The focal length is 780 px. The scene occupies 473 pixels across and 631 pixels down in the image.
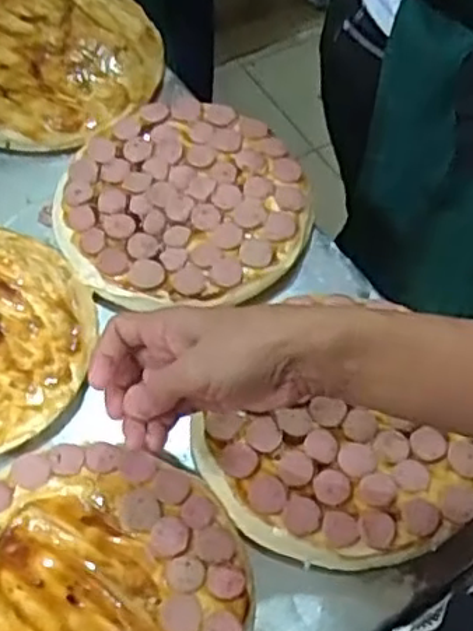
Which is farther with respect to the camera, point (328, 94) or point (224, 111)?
point (328, 94)

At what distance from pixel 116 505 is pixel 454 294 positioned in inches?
23.25

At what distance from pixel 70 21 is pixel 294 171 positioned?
26.5 centimetres

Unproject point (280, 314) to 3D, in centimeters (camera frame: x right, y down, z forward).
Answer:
(2.3, 0.0, 42.5)

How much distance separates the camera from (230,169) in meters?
0.642

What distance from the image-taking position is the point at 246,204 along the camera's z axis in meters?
0.622

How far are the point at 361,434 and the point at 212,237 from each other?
0.193 m

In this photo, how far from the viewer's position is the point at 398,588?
0.489 metres

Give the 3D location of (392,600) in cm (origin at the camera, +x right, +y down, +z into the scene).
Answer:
(9.9, 18.0, 48.4)

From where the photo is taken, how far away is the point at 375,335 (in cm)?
41.4

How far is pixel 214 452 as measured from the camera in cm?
51.2

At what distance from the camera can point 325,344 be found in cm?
41.4

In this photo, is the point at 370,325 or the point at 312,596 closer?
the point at 370,325

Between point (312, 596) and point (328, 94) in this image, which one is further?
point (328, 94)

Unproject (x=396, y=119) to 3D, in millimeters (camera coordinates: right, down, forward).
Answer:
(147, -179, 760)

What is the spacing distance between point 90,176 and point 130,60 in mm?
142

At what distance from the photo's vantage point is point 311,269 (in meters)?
0.620

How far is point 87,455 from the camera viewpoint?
0.508 meters

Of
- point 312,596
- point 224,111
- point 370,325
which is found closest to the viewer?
point 370,325

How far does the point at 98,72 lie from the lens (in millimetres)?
711

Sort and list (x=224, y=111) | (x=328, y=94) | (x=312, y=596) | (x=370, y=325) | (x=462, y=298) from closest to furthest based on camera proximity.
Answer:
1. (x=370, y=325)
2. (x=312, y=596)
3. (x=224, y=111)
4. (x=328, y=94)
5. (x=462, y=298)

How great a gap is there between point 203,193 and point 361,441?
235mm

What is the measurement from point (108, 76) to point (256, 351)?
395 millimetres
